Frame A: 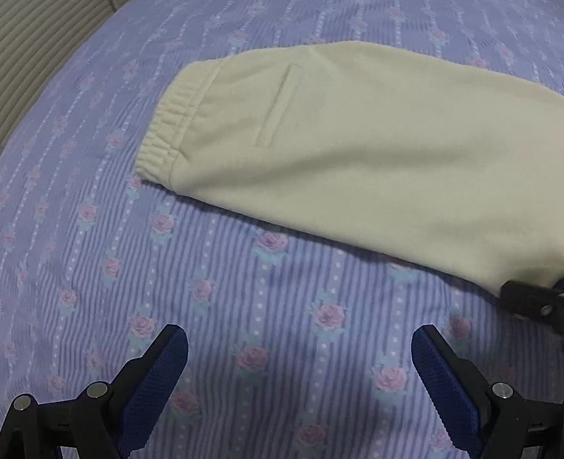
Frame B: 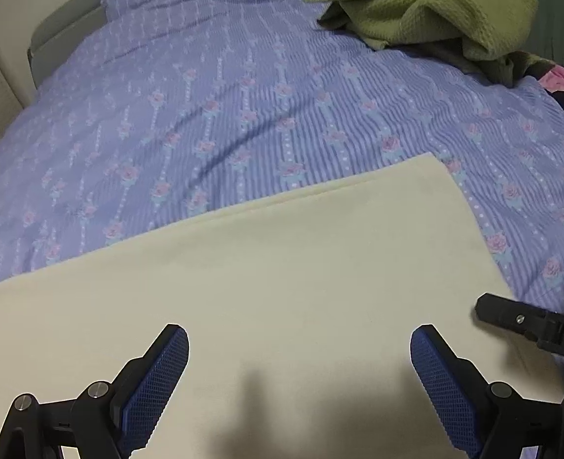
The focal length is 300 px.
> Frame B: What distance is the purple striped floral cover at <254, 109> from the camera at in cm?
Approx. 36.1 cm
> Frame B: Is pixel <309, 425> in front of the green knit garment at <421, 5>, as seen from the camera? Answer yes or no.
Yes
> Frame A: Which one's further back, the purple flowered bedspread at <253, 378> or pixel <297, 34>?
Pixel <297, 34>
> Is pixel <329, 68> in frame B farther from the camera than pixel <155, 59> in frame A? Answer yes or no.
Yes
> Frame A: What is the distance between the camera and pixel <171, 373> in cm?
Approx. 9.3 cm
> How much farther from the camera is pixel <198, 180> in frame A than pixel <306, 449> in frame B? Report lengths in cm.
8.3 cm
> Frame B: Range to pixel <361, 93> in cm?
Approx. 34.6 cm
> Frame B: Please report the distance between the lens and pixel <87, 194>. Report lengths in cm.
Approx. 33.5 cm
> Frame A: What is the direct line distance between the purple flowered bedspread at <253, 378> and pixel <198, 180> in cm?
Approx. 15.3 cm
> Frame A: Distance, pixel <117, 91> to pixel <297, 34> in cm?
Approx. 24.3 cm
